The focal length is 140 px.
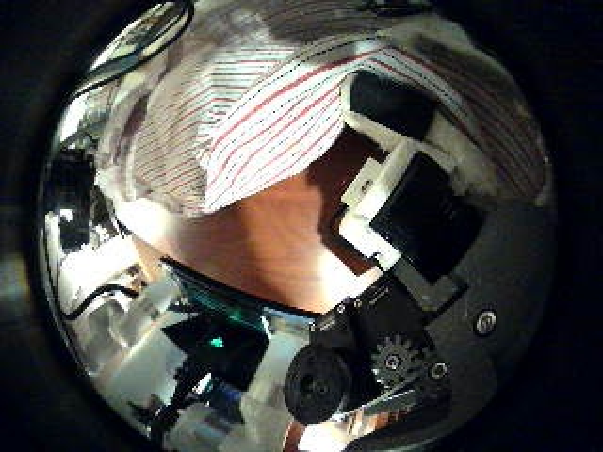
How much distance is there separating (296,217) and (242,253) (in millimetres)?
72

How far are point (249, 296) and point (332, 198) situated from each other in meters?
0.289

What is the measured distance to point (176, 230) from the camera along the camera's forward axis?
166 mm

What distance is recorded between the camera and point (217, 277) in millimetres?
171

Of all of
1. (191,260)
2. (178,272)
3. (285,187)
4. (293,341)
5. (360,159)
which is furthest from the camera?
(178,272)

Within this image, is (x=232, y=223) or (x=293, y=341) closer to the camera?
(x=232, y=223)

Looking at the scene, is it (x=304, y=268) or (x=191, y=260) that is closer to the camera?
(x=304, y=268)

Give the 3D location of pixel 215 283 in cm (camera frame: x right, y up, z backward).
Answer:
(-20.4, -15.4, -31.3)

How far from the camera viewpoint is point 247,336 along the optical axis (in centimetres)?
35.1

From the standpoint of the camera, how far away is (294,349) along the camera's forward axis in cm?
21.3

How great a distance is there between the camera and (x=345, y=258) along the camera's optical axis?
10.4 centimetres

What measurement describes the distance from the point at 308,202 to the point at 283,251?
0.048 metres

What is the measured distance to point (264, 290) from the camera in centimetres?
14.8

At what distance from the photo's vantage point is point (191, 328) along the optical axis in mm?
356

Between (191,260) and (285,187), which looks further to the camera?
(191,260)

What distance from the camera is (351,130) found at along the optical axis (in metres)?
0.071

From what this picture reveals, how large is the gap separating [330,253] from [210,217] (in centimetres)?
12.0

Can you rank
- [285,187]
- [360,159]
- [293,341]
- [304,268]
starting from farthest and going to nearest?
[293,341], [304,268], [285,187], [360,159]

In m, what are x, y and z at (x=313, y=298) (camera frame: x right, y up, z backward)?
(0.017, -0.076, -0.132)

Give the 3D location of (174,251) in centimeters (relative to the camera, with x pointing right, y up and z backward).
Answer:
(-21.1, -5.0, -19.5)

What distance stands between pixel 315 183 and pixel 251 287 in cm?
13.5

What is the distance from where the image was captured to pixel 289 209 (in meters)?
0.102
